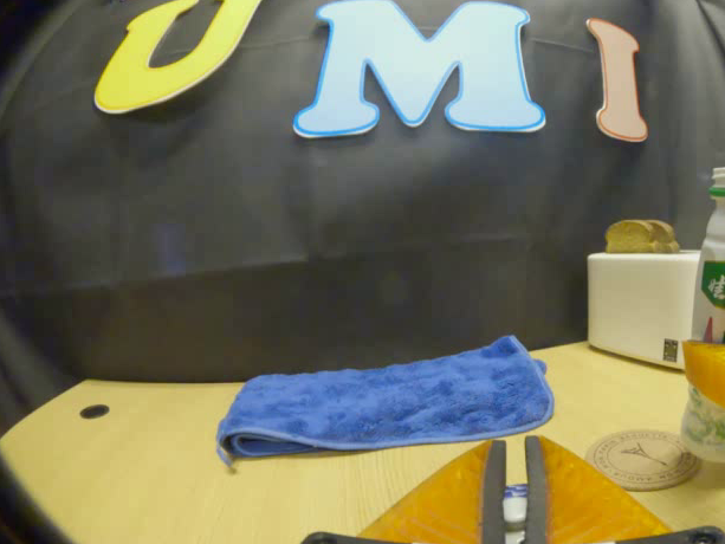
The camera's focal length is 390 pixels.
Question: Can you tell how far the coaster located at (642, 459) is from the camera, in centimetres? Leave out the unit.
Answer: 20.6

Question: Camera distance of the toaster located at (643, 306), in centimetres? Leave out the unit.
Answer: 40.6

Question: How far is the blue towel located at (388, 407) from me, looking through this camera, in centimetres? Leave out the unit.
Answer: 39.2

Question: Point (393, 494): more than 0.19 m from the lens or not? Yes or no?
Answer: yes

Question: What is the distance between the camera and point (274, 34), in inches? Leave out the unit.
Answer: 22.1

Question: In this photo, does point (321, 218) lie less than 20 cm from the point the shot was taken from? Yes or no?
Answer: no

